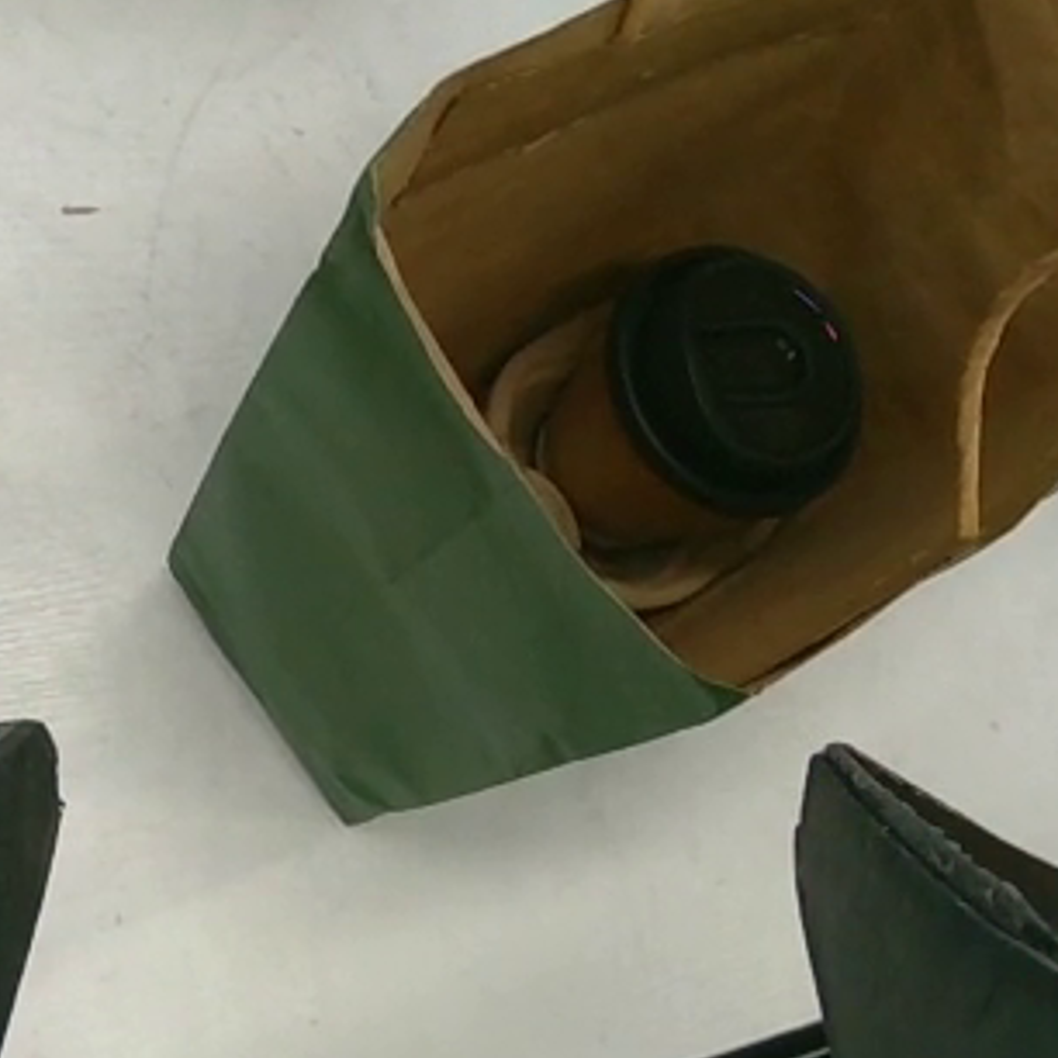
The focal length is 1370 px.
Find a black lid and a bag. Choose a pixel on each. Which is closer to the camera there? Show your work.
Black lid: at (731, 350), depth ≈ 40.4 cm
Bag: at (994, 98), depth ≈ 35.0 cm
Depths: 35.0 < 40.4
Closer to the camera: bag
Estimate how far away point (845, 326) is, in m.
0.420
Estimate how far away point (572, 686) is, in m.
0.256
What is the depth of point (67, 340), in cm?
47.2
